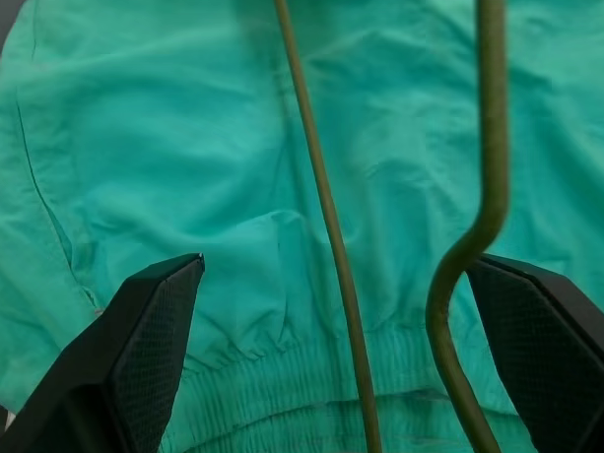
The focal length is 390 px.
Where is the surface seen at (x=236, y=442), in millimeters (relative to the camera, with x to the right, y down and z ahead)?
(-24, 80, 142)

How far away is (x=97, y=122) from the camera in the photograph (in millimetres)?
165

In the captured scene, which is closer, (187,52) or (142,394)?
(142,394)

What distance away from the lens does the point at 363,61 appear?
192mm

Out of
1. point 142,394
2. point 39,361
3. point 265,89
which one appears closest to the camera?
point 142,394

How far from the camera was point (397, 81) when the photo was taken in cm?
19.4

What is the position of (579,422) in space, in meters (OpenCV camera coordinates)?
(0.045, 0.032, 0.063)

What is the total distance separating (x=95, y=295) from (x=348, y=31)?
0.171 metres

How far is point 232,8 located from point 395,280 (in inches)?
6.00

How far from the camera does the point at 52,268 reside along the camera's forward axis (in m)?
0.141

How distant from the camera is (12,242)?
5.49 inches

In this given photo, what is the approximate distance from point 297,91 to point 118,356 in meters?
0.151

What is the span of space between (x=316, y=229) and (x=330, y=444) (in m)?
0.084

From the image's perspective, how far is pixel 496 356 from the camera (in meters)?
0.090

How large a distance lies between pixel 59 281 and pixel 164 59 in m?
0.106

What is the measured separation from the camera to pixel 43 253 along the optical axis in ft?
0.467

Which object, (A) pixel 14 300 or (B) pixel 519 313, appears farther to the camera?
(A) pixel 14 300

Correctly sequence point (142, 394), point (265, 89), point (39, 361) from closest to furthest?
point (142, 394) → point (39, 361) → point (265, 89)

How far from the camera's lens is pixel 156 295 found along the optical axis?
0.074 meters

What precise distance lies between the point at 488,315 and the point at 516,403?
0.77 inches

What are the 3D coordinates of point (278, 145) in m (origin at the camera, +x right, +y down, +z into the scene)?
(-0.011, -0.037, 0.176)

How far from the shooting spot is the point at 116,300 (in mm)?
72
